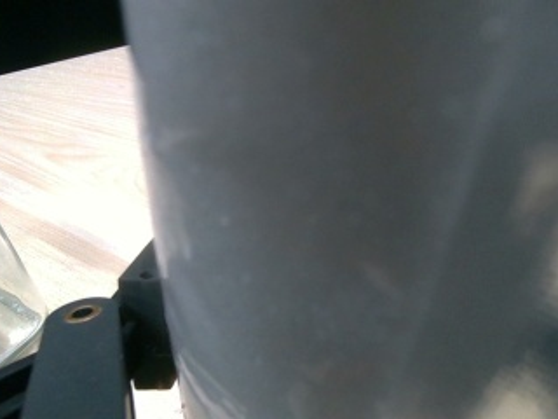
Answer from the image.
Of pixel column 70, row 149 and pixel column 32, row 306, which lies nearer to the camera?
A) pixel column 32, row 306
B) pixel column 70, row 149
Answer: A)
Range to pixel column 30, row 248?
A) 0.21m
B) 0.47m
C) 0.31m
Answer: A)
Could you tell me how far apart pixel column 4, row 271 and pixel column 70, row 149 really are?
A) 0.19m
B) 0.12m
Answer: A)
how about pixel column 68, row 217, is it farther than 0.46m from the camera
A) No
B) Yes
Answer: A)
I need the actual distance from pixel column 30, row 248 to pixel column 68, row 217, not the on-screen one.
A) 0.03m
B) 0.05m
Answer: A)
Camera-to-pixel column 4, row 271 range?
A) 0.60m
B) 0.30m
C) 0.14m
Answer: C)
i need the depth for pixel column 65, row 215
A) 0.23m
B) 0.15m
Answer: A)
What distance separates pixel column 119, row 159 from the camera?
A) 0.14m
B) 0.29m
C) 0.60m
Answer: B)
